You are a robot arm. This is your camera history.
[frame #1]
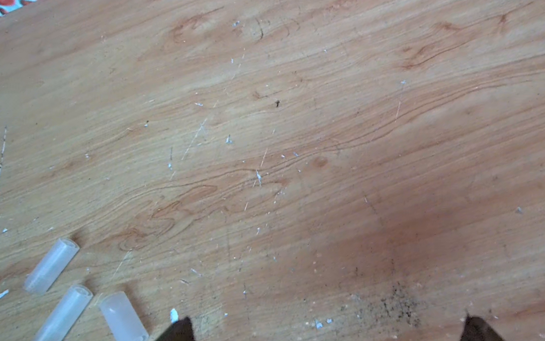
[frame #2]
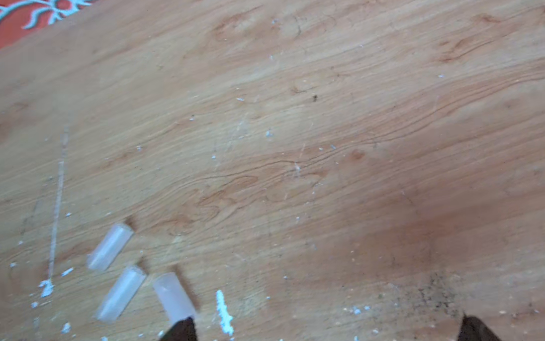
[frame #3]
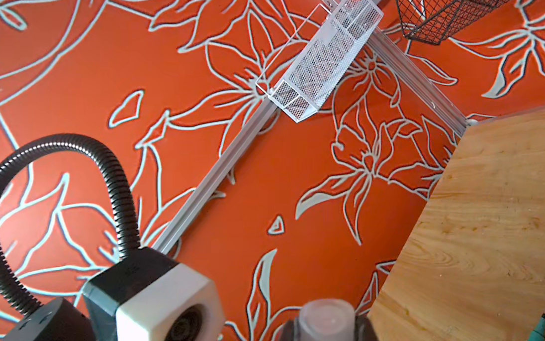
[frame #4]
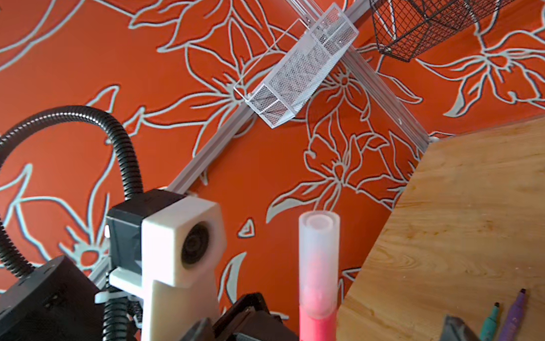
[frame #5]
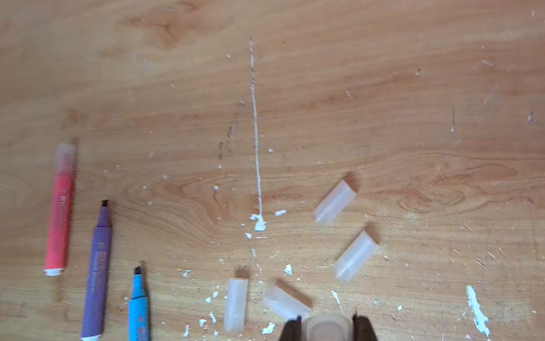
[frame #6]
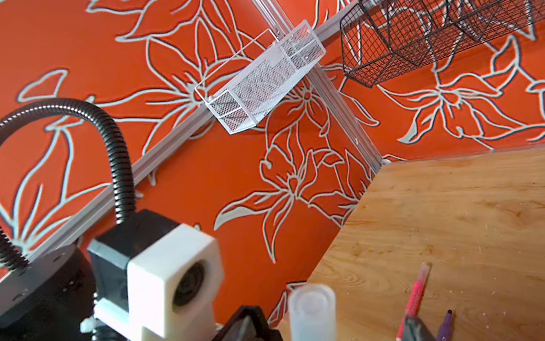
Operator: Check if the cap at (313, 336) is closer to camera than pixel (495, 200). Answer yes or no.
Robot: yes
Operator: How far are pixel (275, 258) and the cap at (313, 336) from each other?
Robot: 73.5 centimetres
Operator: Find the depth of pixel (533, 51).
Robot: 48.9 centimetres
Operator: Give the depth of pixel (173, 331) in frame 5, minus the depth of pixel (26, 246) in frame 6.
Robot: -31.6 centimetres
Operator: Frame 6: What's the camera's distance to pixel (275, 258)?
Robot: 83.1 centimetres
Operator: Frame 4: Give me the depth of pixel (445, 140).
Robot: 80.8 centimetres
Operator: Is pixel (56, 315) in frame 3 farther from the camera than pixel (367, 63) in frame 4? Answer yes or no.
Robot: no
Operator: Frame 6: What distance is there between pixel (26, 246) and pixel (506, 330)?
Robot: 74.2 centimetres
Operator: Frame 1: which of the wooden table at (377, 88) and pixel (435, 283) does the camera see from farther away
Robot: the wooden table at (377, 88)
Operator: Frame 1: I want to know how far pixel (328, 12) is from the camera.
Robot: 28.5 centimetres
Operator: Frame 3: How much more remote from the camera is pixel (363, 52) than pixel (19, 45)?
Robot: 12.9 centimetres
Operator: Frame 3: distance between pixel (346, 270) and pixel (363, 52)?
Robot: 49.6 centimetres
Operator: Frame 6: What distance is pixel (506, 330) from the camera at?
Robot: 40.1 centimetres
